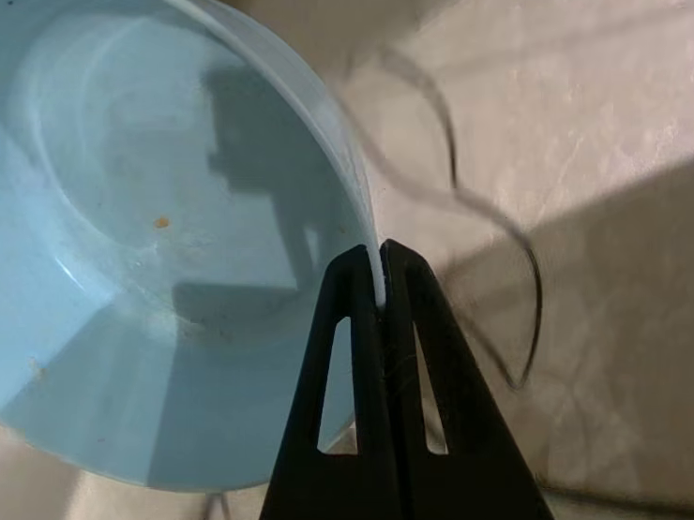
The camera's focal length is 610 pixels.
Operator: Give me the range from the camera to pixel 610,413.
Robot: Approximately 751 mm
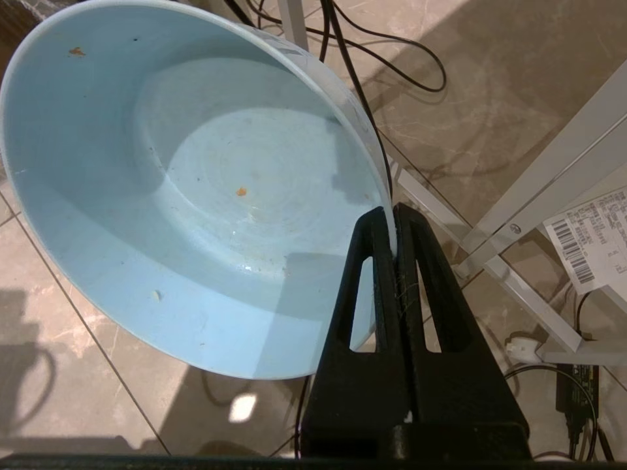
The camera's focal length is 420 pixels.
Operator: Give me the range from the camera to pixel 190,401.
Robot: Approximately 673 mm
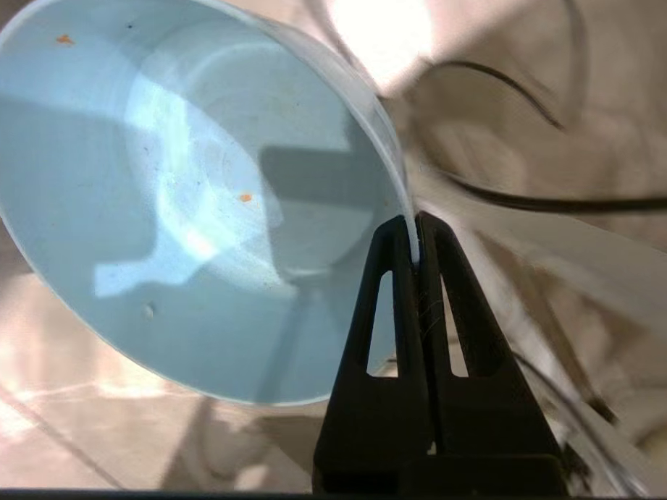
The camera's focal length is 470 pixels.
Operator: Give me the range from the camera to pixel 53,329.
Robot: Approximately 549 mm
